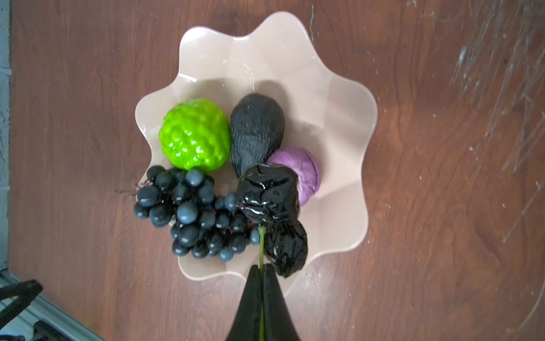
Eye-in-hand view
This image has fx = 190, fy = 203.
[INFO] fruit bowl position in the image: 339,97
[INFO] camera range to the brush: no brush visible
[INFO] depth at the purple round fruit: 6.6 inches
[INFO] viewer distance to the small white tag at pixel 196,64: no small white tag visible
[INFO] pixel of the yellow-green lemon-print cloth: not in frame
